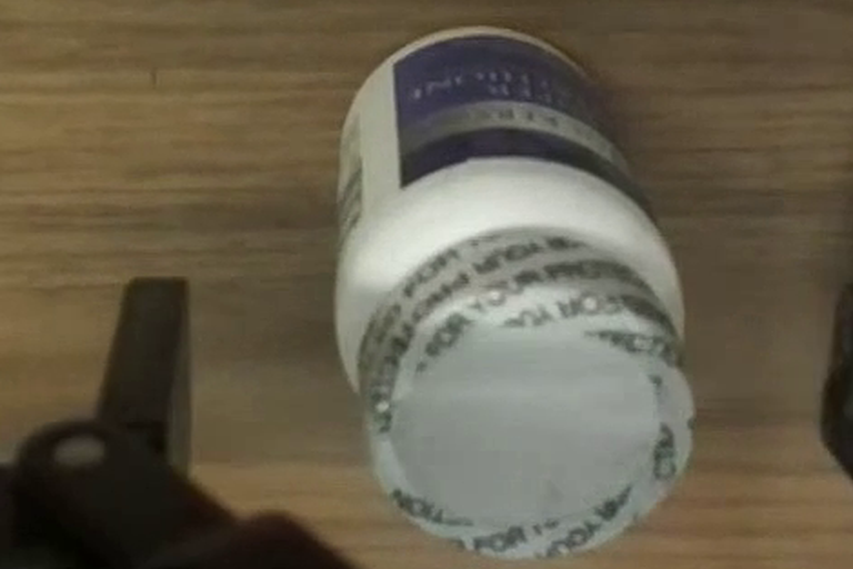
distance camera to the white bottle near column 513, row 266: 6 inches
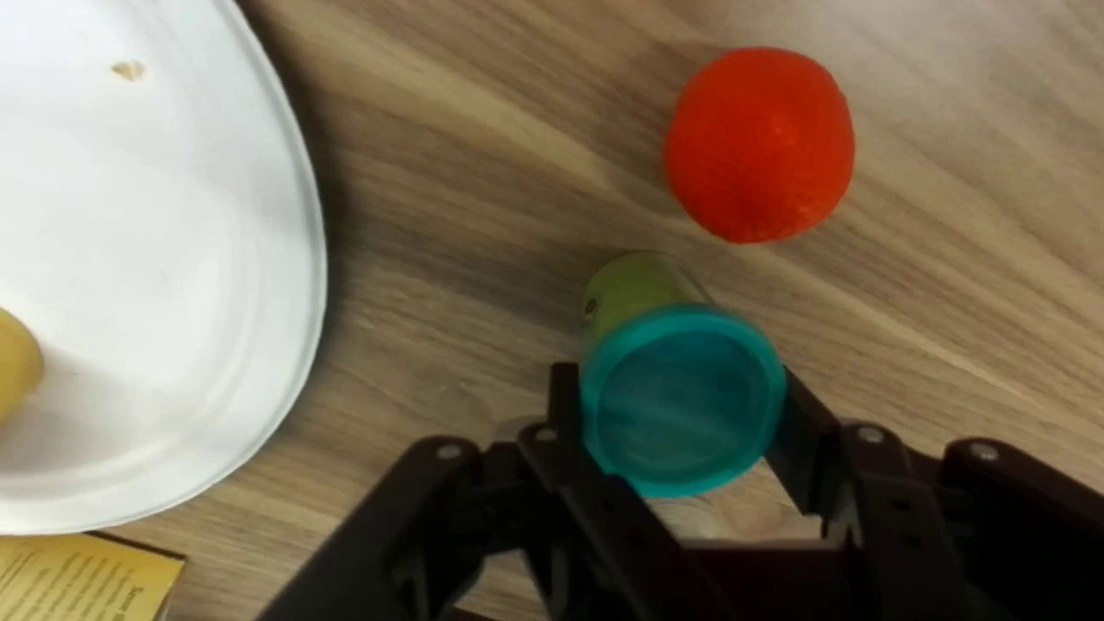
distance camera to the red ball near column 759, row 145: 5 inches
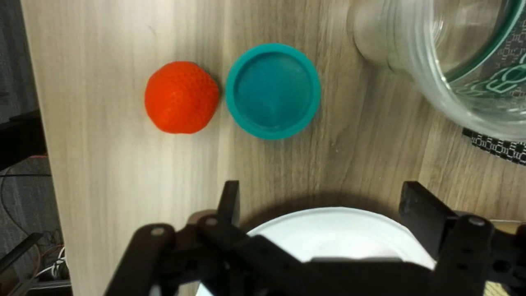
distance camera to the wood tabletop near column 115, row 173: 9 inches
